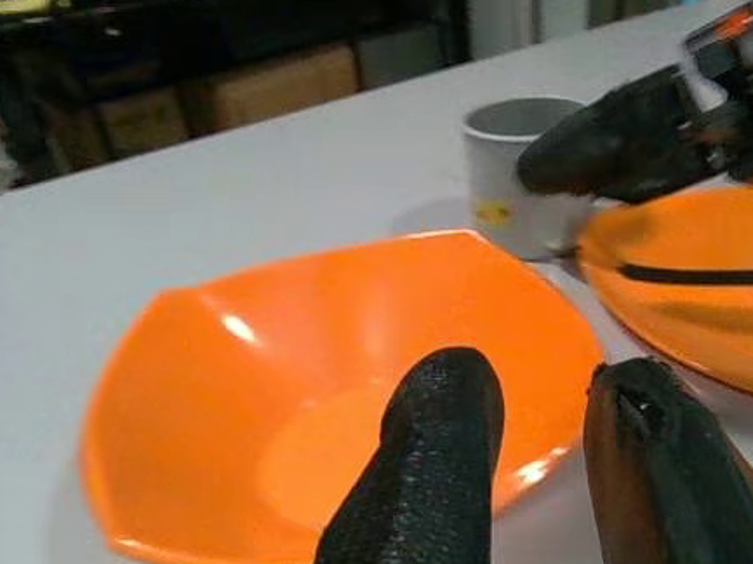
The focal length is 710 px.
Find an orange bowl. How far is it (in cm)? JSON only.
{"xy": [339, 409], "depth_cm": 32.4}
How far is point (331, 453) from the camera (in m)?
0.302
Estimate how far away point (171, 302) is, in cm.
31.6
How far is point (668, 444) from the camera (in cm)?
7.2
